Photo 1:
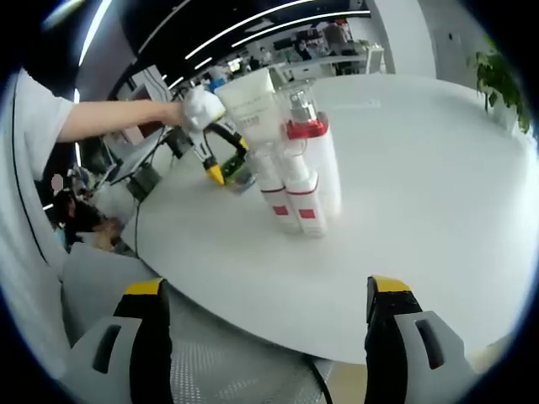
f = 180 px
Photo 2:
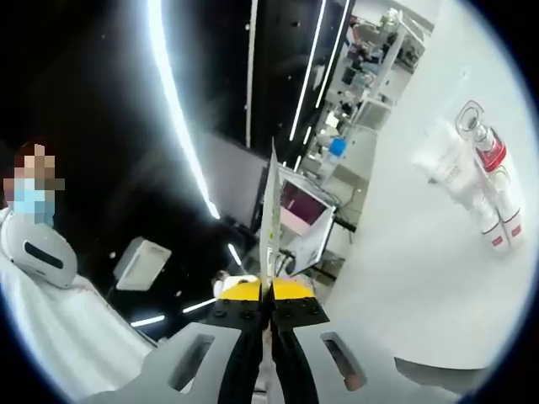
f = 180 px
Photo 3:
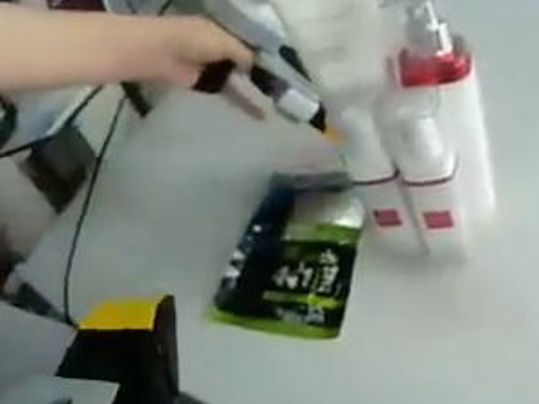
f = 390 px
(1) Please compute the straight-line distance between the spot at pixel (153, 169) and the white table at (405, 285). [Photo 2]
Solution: ~101.3 inches
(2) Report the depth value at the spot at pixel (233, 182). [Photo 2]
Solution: 32.5 inches, roughly.
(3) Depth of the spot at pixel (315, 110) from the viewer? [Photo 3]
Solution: Looks like 12.6 inches.
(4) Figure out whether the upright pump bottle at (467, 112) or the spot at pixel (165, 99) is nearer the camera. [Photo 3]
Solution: The upright pump bottle at (467, 112), by the look of it.
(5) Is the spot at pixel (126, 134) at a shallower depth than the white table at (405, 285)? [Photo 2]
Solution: Nope.
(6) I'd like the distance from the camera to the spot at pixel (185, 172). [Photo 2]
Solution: 99.8 inches from the camera.
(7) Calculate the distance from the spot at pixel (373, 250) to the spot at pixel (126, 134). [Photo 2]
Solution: 90.7 inches or so.
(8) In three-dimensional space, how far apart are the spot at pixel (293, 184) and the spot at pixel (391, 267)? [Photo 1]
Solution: That's roughly 5.5 inches.
